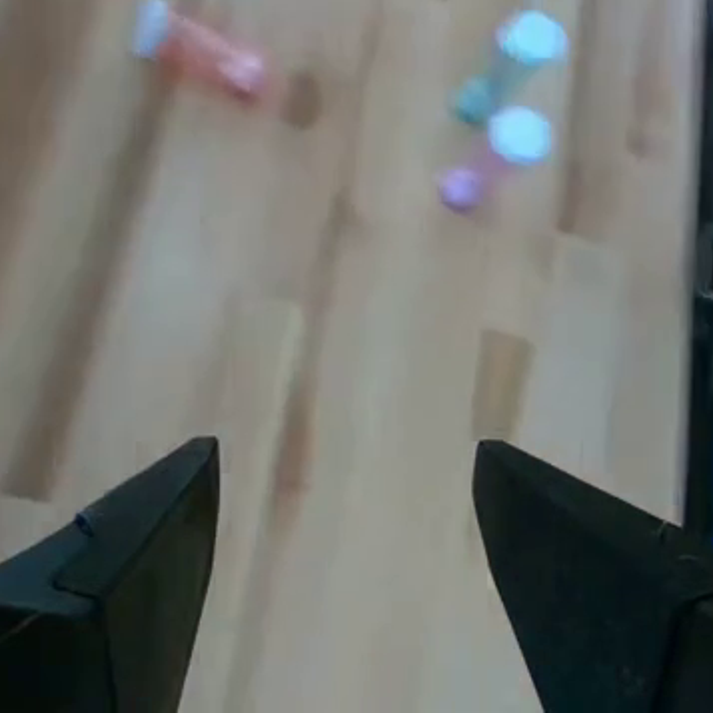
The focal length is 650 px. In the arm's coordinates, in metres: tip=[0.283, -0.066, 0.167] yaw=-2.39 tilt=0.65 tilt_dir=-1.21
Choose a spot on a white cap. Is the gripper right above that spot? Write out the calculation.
White cap: at (520, 130)
Spot straight below the gripper: (207, 504)
Gap right in the image ~ 0.127 m
Gap up in the image ~ 0.163 m
Image right, in the arm's axes = (cos(yaw), sin(yaw)) = (cos(-2.39), sin(-2.39)) = (-0.731, -0.683)
Image up, in the arm's axes = (-sin(yaw), cos(yaw)) = (0.683, -0.731)
Move = gap right * image right + gap up * image up = 0.127 * (-0.731, -0.683) + 0.163 * (0.683, -0.731) = (0.018, -0.206) m
Goal = tip + move = (0.283, -0.066) + (0.018, -0.206) = (0.301, -0.272) m
Distance to move = sqrt(0.018**2 + (-0.206)**2) = 0.207 m
Lined up (within 0.02 m)? 0.207 >= 0.02, so no
